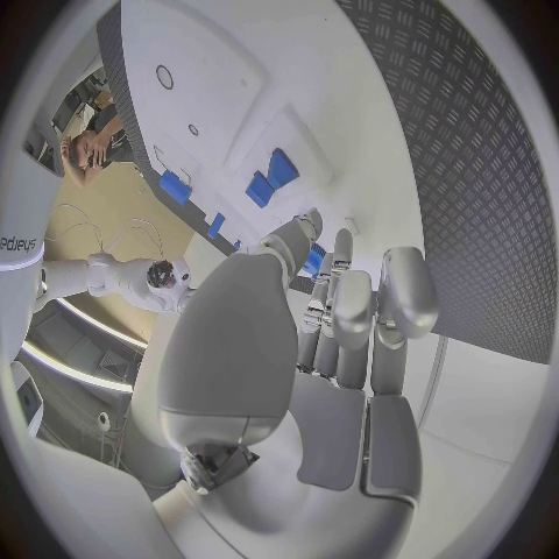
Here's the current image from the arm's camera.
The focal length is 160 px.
What's the z-distance of the small peg located at (316,260) from the camera?

In camera coordinates, the small peg located at (316,260) has a depth of 7.7in.

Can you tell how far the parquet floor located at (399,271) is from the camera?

I can't spot any parquet floor.

